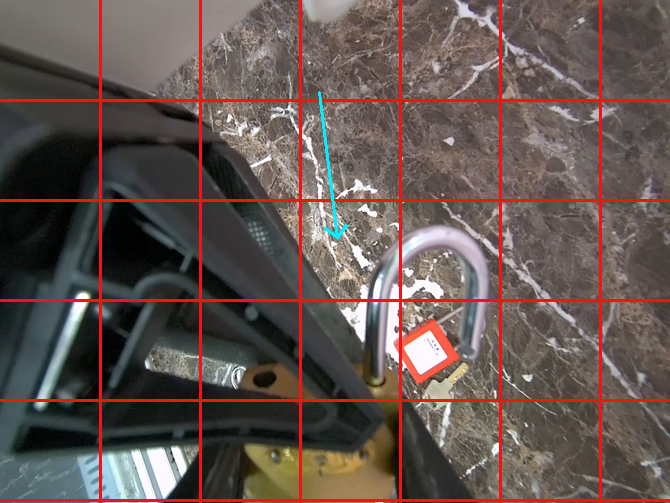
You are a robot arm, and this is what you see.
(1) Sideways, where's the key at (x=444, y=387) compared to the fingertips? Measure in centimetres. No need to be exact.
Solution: 13 centimeters to the right
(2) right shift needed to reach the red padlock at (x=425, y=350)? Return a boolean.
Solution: true
